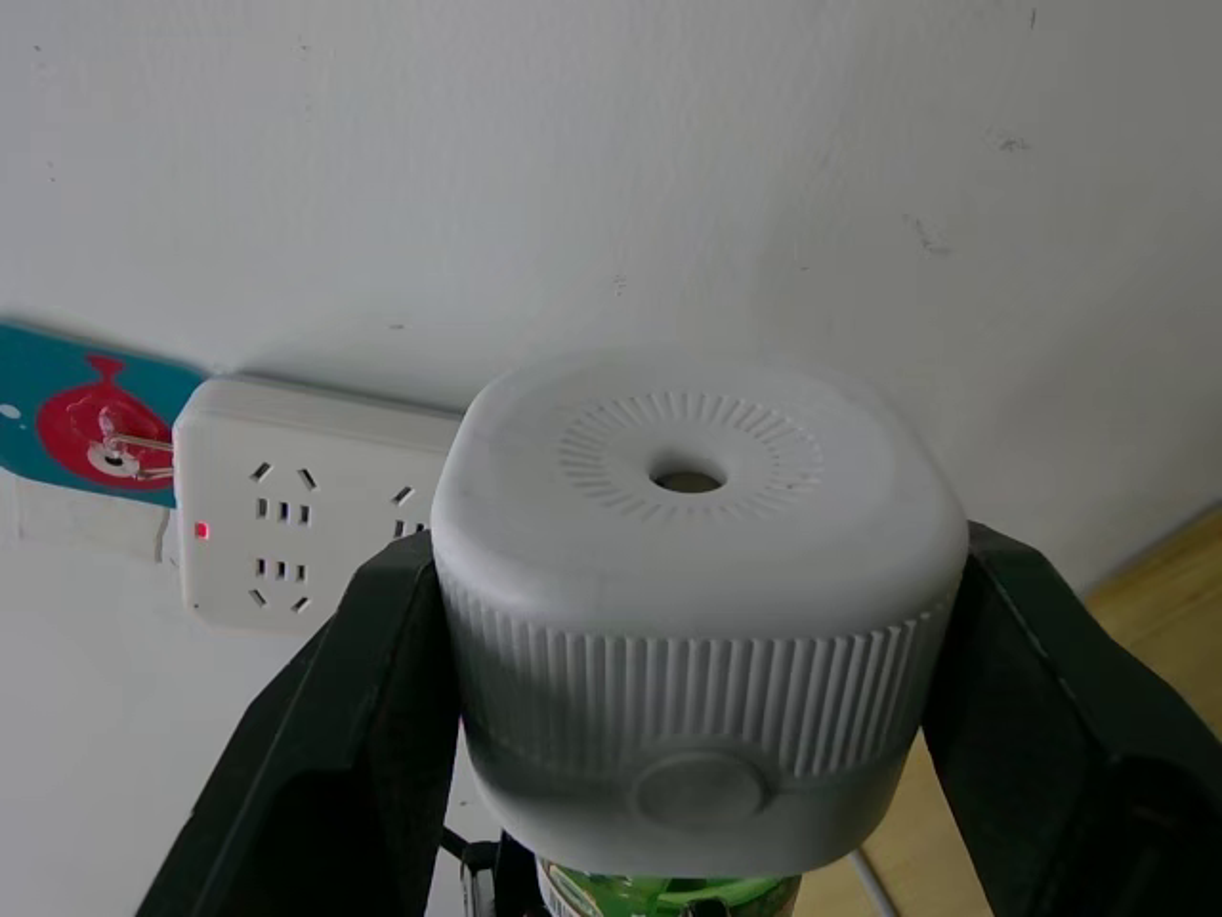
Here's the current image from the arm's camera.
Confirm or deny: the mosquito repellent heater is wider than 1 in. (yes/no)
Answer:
Yes
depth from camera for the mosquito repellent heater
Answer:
2.7 in
